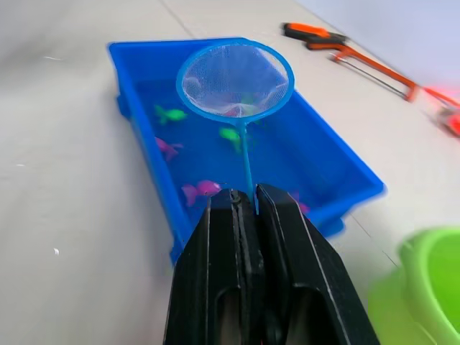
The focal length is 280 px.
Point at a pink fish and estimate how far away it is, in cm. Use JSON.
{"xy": [206, 188], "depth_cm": 28.6}
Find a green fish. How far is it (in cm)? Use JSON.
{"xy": [175, 118], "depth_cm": 34.4}
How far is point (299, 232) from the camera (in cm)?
6.6
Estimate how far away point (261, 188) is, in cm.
8.3
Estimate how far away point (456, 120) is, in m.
0.50
